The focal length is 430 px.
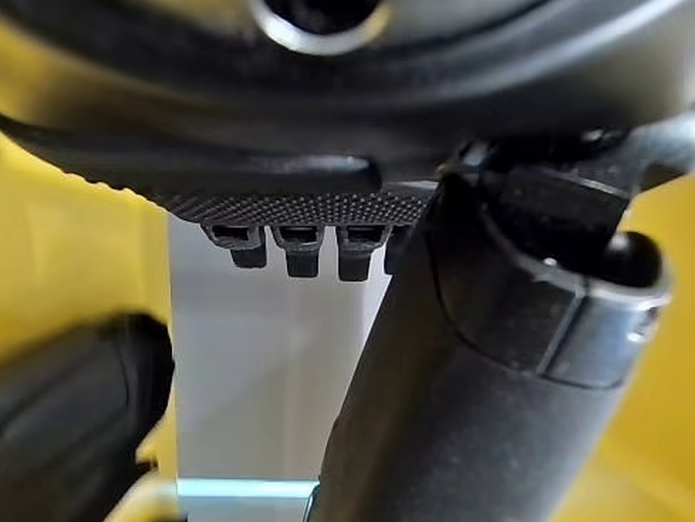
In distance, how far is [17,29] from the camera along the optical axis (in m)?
0.046

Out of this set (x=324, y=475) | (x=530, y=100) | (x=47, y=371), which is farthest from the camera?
(x=47, y=371)

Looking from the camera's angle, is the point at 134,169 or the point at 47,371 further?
the point at 47,371

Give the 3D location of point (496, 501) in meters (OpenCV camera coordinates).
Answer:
(0.025, 0.040, 0.068)

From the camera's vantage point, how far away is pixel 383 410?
7.4 cm

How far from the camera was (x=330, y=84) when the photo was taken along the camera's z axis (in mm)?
52

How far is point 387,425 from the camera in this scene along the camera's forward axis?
73 mm

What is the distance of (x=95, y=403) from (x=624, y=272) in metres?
0.158

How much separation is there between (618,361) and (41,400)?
146 millimetres

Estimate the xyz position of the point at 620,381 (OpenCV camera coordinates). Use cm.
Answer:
(4.0, 1.8, 6.2)

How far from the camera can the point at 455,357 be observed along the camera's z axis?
6.4cm

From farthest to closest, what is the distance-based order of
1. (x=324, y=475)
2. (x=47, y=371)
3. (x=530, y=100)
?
(x=47, y=371), (x=324, y=475), (x=530, y=100)

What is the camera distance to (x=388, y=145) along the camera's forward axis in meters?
0.060

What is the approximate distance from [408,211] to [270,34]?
0.041 m

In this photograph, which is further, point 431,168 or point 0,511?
point 0,511

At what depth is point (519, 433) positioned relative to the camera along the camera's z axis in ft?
0.212

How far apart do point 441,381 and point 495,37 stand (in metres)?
0.046

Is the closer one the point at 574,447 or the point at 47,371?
the point at 574,447

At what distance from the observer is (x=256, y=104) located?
0.054 metres

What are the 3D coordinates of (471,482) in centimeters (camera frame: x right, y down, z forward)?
(2.0, 3.7, 6.8)

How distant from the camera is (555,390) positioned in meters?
0.062

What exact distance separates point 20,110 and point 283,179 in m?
0.036

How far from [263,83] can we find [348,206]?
0.105 feet
